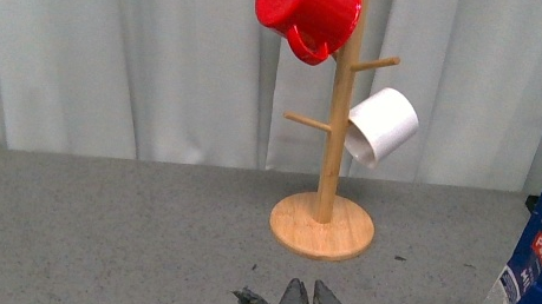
Q: Moving the red mug so it sits at the wooden mug tree: farther from the camera, or closer to the camera?
A: Farther.
Q: As seen in the frame, should the wooden mug tree be carried up or down to reach the cup?
A: Up.
Q: Is the 5 in opening of the gripper wide enough for the cup? Write 1 for yes and 0 for no.
A: 1
Q: Take the red mug as the reference point: in the frame, is the wooden mug tree up or down from it?
A: Down.
